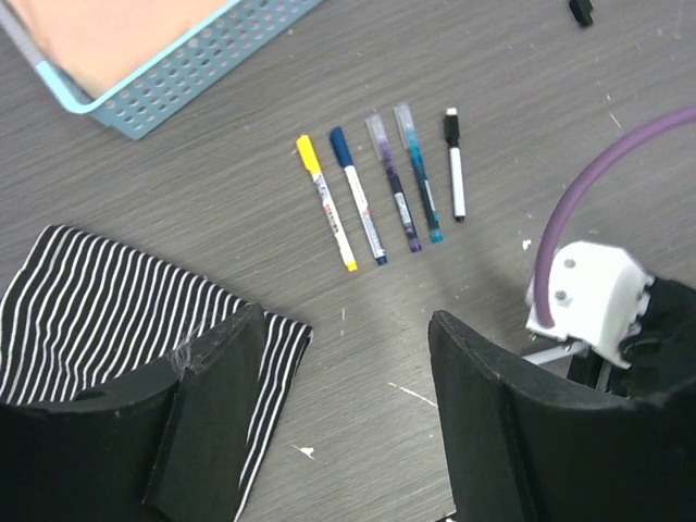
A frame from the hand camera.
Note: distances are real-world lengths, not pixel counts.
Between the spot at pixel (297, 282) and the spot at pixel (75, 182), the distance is 9.9 in.
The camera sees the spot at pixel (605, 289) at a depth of 9.0 in.
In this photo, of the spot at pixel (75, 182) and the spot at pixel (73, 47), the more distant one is the spot at pixel (75, 182).
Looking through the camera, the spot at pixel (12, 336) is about 15.2 in away.
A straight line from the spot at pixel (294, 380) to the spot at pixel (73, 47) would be 14.0 in long.
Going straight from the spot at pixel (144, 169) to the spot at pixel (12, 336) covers 7.7 in.
